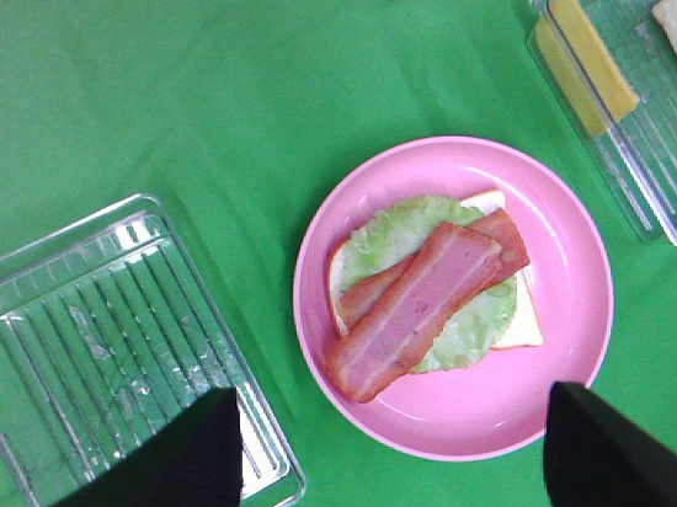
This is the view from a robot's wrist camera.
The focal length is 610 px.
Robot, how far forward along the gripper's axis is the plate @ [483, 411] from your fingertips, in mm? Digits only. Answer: 246
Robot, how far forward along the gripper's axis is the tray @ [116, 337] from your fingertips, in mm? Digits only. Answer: 246
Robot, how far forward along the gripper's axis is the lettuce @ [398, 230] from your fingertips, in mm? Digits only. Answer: 270
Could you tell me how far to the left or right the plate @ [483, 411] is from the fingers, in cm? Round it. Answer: right 7
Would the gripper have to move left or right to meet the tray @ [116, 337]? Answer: left
